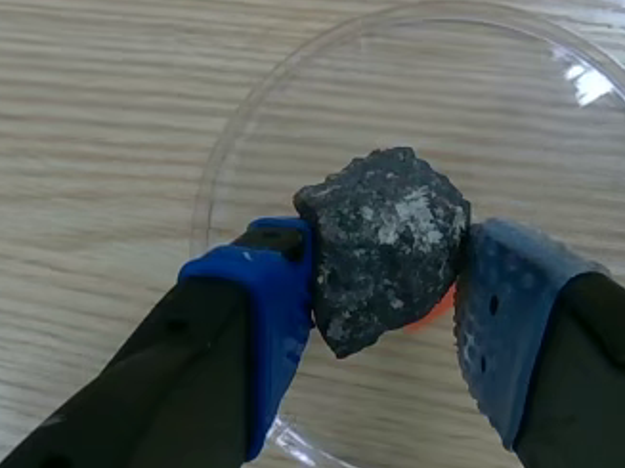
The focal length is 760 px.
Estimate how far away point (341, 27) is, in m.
0.144
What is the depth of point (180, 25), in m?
0.147
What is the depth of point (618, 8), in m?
0.138
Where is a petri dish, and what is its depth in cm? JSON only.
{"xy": [539, 127], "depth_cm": 14.1}
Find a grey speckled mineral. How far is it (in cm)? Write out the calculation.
Position in the image: (387, 216)
Edge pixels: (315, 277), (463, 198)
Size in pixels = √((463 - 315)² + (277 - 198)²) = 168 px
Physical size ≈ 2.8 cm
Distance from the camera = focal length × physical size / size in pixels = 760 × 2.8 / 168 = 12.7 cm
